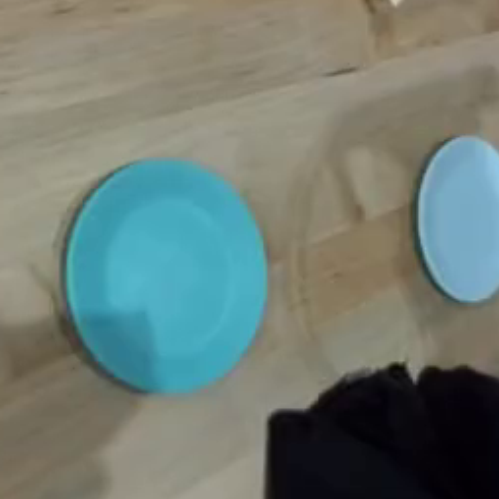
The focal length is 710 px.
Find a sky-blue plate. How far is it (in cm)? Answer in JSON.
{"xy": [468, 219], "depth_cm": 50.2}
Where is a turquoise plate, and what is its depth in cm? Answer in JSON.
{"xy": [166, 274], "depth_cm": 35.6}
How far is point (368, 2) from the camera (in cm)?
44.3
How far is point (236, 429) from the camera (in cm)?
39.1
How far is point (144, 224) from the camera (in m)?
0.35
